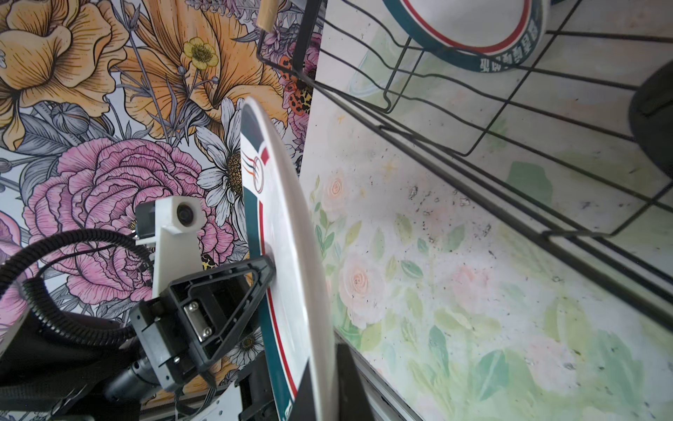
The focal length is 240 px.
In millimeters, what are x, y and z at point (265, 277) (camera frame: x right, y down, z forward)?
(-48, 38, 175)

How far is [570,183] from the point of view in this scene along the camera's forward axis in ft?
0.624

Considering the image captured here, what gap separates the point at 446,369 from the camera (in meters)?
0.259

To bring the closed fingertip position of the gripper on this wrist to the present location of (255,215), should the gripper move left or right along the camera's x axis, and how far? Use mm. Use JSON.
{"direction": "left", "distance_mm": 59}

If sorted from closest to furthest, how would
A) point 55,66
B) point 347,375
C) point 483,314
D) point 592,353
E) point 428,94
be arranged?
point 347,375, point 592,353, point 483,314, point 428,94, point 55,66

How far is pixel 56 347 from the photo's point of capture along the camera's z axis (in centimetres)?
17.4

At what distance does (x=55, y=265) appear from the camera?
0.456 metres

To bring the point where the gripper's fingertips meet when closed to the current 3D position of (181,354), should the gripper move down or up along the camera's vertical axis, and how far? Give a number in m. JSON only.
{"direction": "down", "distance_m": 0.039}

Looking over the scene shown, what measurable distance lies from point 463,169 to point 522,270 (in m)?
0.109

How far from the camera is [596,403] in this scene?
0.169m

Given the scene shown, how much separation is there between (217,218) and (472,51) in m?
0.577

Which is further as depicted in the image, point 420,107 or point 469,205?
point 420,107

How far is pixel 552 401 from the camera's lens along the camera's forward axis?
0.615 feet

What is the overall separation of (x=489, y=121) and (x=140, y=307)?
35.0 cm

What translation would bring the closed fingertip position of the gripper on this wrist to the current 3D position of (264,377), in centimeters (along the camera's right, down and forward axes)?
(-9.4, 15.9, 24.8)

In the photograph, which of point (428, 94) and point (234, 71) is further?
point (234, 71)

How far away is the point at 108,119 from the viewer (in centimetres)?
46.2

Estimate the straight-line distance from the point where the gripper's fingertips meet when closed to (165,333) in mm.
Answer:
143

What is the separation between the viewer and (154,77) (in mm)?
488

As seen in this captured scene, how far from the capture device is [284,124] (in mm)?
645

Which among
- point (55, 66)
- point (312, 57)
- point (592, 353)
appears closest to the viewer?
point (592, 353)

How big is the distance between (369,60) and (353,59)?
0.056m

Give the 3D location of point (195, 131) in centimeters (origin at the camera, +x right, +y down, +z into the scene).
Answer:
(-30.8, -19.5, 53.9)

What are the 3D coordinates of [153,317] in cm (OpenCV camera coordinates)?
(-13.2, 6.6, 17.5)

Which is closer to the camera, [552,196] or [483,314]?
[552,196]

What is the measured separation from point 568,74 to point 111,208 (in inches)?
28.16

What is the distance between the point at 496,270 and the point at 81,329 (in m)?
0.365
